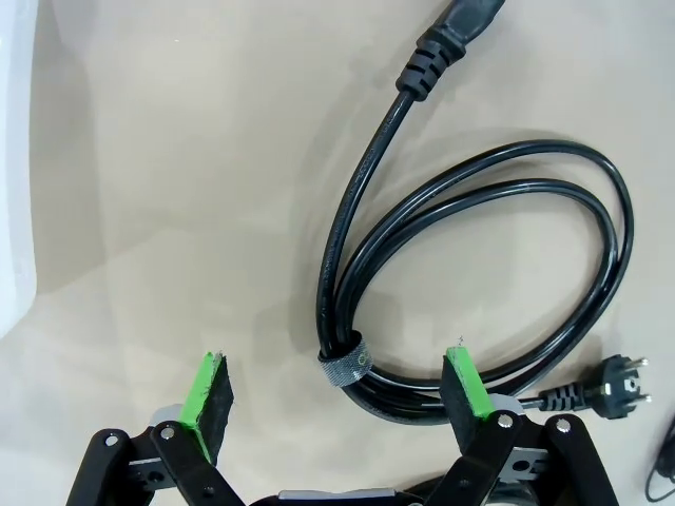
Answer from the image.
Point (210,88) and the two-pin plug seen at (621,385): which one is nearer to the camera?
Point (210,88)
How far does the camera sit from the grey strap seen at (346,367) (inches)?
5.7 in
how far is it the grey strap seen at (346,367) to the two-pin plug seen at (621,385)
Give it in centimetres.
14.8 cm
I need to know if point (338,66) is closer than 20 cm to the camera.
Yes
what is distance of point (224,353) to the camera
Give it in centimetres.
15.6 cm
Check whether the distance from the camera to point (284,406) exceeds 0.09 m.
Yes
